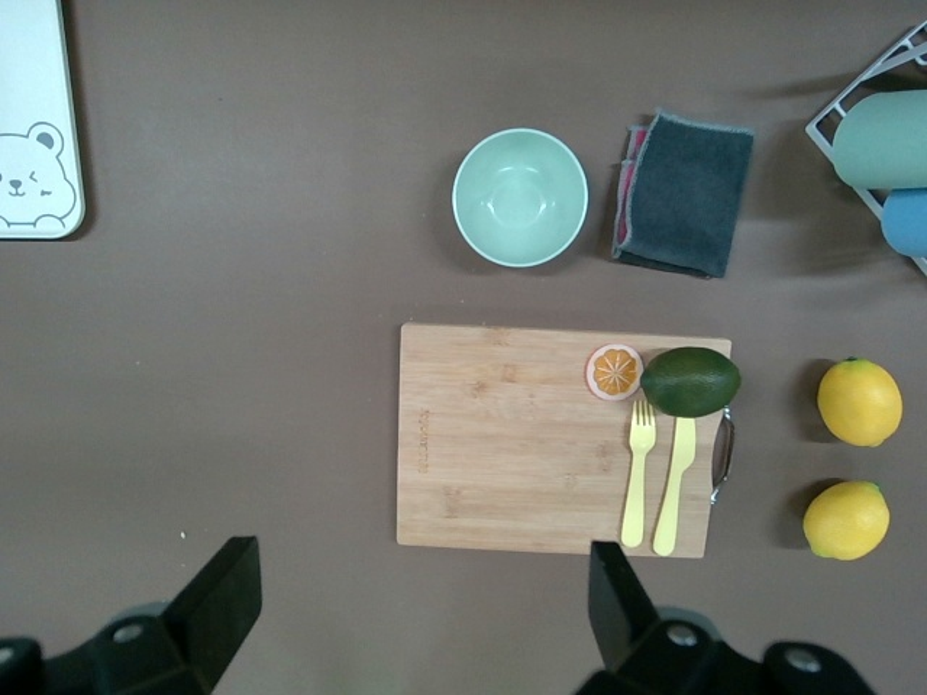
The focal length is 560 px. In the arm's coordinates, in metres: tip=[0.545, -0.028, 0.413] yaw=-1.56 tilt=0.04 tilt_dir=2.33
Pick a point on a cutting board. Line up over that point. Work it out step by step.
Cutting board: at (516, 459)
Spot straight below the gripper: (465, 351)
Error right in the image ≈ 0.052 m
Error up in the image ≈ -0.114 m
Image right, in the arm's axes = (cos(yaw), sin(yaw)) = (cos(-1.56), sin(-1.56)) = (0.011, -1.000)
Image up, in the arm's axes = (-sin(yaw), cos(yaw)) = (1.000, 0.011)
Move = error right * image right + error up * image up = 0.052 * (0.011, -1.000) + (-0.114) * (1.000, 0.011) = (-0.113, -0.053) m
Goal = tip + move = (0.545, -0.028) + (-0.113, -0.053) = (0.432, -0.081) m
Length of the move = sqrt((-0.113)^2 + (-0.053)^2) = 0.125 m
Already lined up (within 0.02 m)? 0.125 >= 0.02, so no
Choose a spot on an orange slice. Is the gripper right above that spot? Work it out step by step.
Orange slice: at (616, 365)
Spot straight below the gripper: (465, 351)
Error right in the image ≈ 0.150 m
Error up in the image ≈ -0.014 m
Image right, in the arm's axes = (cos(yaw), sin(yaw)) = (cos(-1.56), sin(-1.56)) = (0.011, -1.000)
Image up, in the arm's axes = (-sin(yaw), cos(yaw)) = (1.000, 0.011)
Move = error right * image right + error up * image up = 0.150 * (0.011, -1.000) + (-0.014) * (1.000, 0.011) = (-0.012, -0.150) m
Goal = tip + move = (0.545, -0.028) + (-0.012, -0.150) = (0.533, -0.178) m
Length of the move = sqrt((-0.012)^2 + (-0.150)^2) = 0.150 m
Lined up (within 0.02 m)? 0.150 >= 0.02, so no
